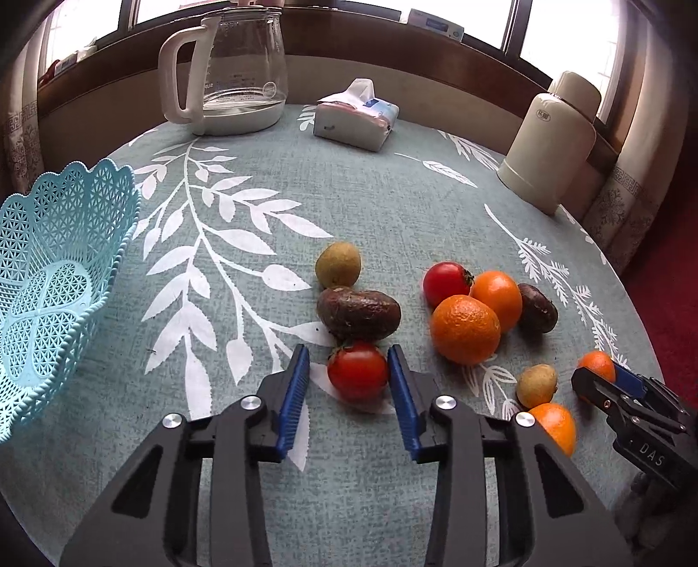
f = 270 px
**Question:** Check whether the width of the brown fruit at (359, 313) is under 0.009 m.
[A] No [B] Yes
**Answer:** [A] No

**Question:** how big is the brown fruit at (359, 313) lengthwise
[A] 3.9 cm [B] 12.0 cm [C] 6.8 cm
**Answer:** [A] 3.9 cm

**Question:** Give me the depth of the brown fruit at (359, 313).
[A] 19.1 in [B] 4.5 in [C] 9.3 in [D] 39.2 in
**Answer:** [B] 4.5 in

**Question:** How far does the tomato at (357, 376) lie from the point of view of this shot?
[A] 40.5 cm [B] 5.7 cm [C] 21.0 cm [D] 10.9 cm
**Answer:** [D] 10.9 cm

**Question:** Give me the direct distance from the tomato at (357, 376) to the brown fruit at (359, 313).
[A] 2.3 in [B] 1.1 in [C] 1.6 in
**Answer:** [B] 1.1 in

